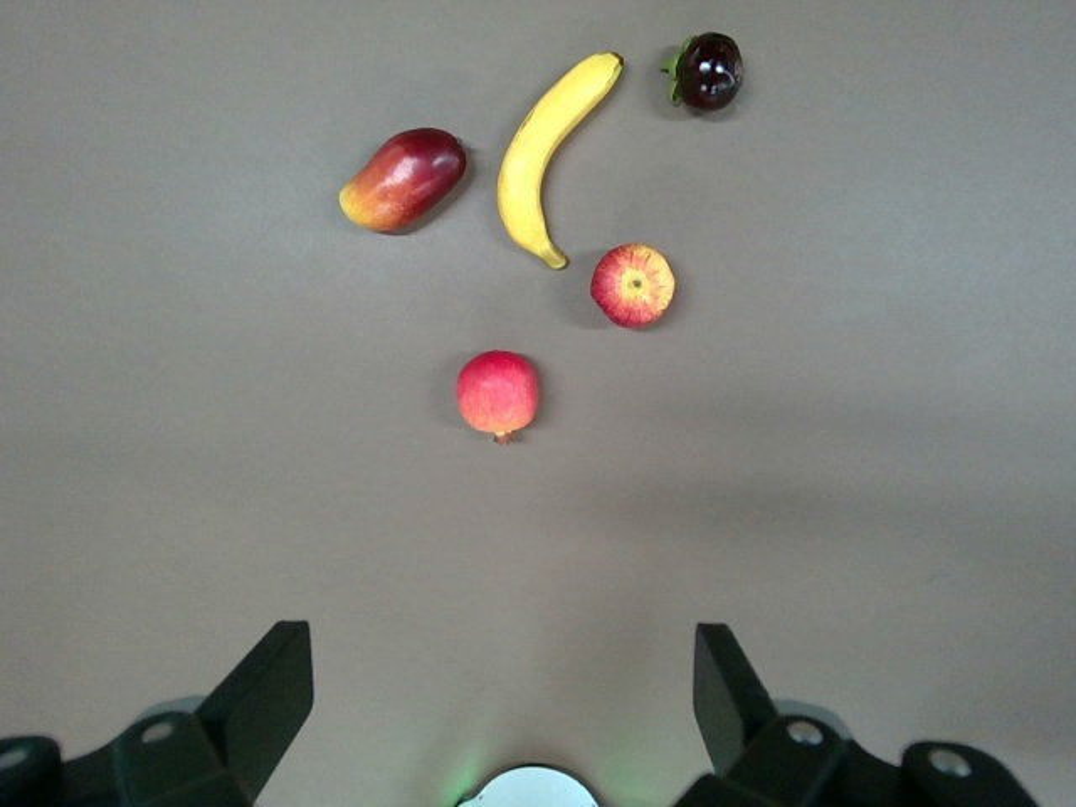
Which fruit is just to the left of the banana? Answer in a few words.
The mango
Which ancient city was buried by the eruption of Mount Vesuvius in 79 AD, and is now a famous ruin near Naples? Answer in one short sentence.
Pompeii was buried by the eruption.
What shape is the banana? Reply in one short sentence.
It is long and curved.
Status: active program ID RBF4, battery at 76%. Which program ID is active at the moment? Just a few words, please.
Program ID RBF4
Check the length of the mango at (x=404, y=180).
11.5 centimeters
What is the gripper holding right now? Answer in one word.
Nothing
